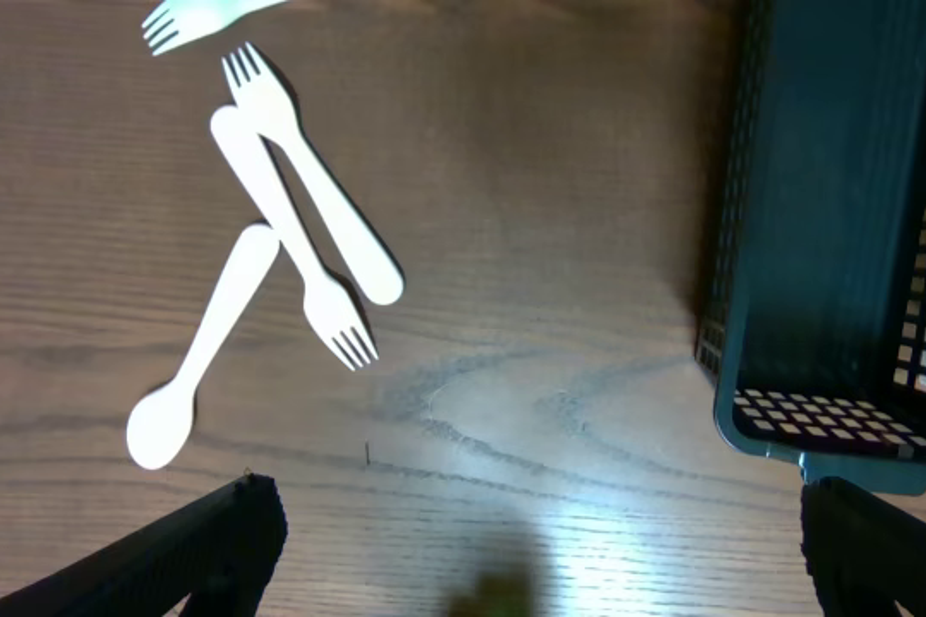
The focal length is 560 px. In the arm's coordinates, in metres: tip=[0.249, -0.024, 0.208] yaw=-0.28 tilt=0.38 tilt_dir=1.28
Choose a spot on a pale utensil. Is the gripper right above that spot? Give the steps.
Pale utensil: at (264, 101)
Going straight down, the gripper lands at: (530, 338)
Gap right in the image ≈ -0.147 m
Gap up in the image ≈ 0.129 m
Image right, in the arm's axes = (cos(yaw), sin(yaw)) = (cos(-0.28), sin(-0.28)) = (0.961, -0.276)
Image up, in the arm's axes = (-sin(yaw), cos(yaw)) = (0.276, 0.961)
Move = gap right × image right + gap up × image up = -0.147 × (0.961, -0.276) + 0.129 × (0.276, 0.961) = (-0.106, 0.165) m
New position = tip + move = (0.249, -0.024) + (-0.106, 0.165) = (0.143, 0.141) m
Distance to move = √((-0.106)² + 0.165²) = 0.196 m
Lined up (within 0.02 m)? 0.196 ≥ 0.02, so no
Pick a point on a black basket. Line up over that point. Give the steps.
Black basket: at (885, 230)
Going straight down, the gripper lands at: (530, 338)
Gap right in the image ≈ 0.196 m
Gap up in the image ≈ 0.065 m
Image right, in the arm's axes = (cos(yaw), sin(yaw)) = (cos(-0.28), sin(-0.28)) = (0.961, -0.276)
Image up, in the arm's axes = (-sin(yaw), cos(yaw)) = (0.276, 0.961)
Move = gap right × image right + gap up × image up = 0.196 × (0.961, -0.276) + 0.065 × (0.276, 0.961) = (0.206, 0.008) m
New position = tip + move = (0.249, -0.024) + (0.206, 0.008) = (0.455, -0.016) m
Distance to move = √(0.206² + 0.008²) = 0.206 m
Lined up to begin with (within 0.02 m)? 0.206 ≥ 0.02, so no
